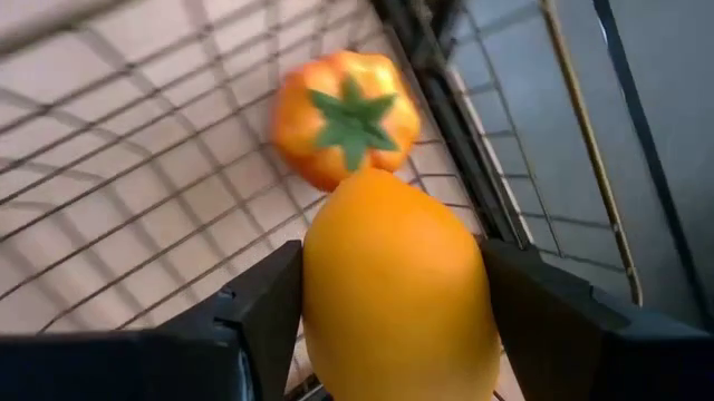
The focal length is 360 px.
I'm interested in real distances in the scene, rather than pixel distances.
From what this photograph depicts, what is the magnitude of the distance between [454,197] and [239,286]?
227mm

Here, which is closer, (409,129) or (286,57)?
(409,129)

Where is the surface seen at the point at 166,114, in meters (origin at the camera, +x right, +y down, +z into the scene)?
(-0.111, -0.051, 0.209)

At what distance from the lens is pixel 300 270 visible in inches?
3.85

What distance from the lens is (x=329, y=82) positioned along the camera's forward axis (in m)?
0.177

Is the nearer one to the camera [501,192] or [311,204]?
[311,204]

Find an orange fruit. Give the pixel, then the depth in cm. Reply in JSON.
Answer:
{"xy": [397, 291], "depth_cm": 8.9}

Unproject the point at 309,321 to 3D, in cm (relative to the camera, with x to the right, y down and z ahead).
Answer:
(-1.3, 3.3, 10.0)

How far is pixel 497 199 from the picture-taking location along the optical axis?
0.272 meters

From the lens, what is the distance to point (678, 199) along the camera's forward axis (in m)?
1.588

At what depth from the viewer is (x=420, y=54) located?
23.9 cm

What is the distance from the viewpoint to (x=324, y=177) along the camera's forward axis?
18.9cm

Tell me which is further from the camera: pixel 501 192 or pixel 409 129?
pixel 501 192

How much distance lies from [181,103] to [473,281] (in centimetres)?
19.4

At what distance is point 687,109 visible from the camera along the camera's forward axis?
59.84 inches

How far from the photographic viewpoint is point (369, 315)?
0.089 metres

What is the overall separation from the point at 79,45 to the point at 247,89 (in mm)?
87

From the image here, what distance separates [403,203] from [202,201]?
0.162m
